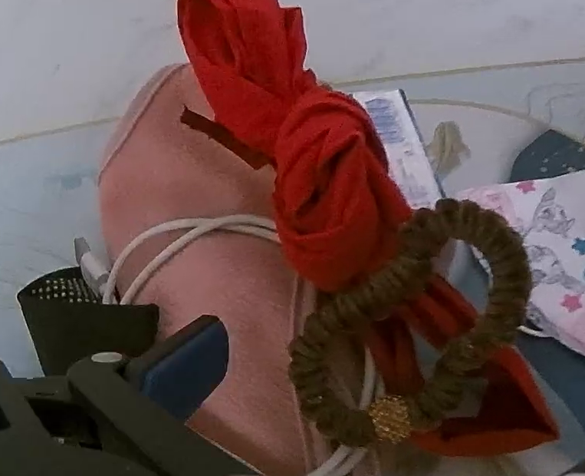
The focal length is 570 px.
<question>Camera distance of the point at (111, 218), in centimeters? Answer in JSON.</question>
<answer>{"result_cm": 23.3}</answer>
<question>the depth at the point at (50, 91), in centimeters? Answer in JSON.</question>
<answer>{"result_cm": 33.9}</answer>
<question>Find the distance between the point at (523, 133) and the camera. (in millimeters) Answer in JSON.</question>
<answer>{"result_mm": 270}</answer>
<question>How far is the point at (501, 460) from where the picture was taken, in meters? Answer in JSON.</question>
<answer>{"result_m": 0.182}</answer>
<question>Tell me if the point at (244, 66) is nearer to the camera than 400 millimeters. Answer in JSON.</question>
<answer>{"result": true}</answer>
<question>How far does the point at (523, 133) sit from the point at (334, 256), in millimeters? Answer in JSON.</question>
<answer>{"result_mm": 162}</answer>
